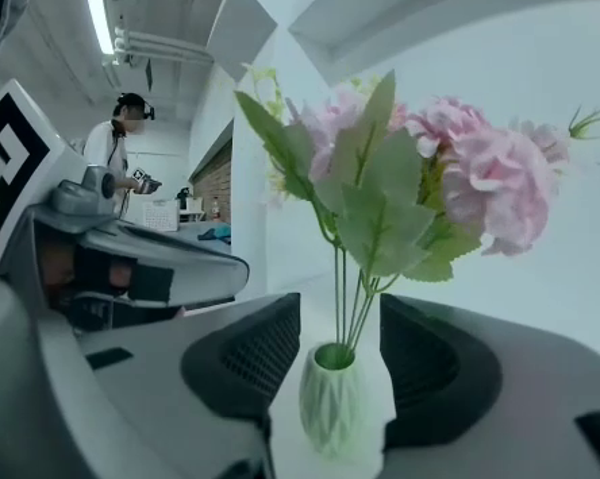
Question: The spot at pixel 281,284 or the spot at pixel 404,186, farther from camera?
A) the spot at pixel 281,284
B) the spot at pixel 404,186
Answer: A

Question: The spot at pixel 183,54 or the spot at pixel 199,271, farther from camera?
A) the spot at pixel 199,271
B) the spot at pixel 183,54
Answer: B

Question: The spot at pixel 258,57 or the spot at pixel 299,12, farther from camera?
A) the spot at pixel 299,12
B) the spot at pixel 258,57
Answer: B

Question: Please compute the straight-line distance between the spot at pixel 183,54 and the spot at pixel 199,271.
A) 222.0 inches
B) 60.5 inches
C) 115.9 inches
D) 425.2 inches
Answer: C

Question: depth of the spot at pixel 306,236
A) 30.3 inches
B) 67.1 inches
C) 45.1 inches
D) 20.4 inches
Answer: D

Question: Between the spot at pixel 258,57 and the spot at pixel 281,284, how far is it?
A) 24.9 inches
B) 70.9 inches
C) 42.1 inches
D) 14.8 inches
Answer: A

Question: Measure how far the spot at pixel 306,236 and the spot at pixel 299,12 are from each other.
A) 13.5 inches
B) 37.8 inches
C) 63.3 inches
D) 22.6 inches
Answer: D

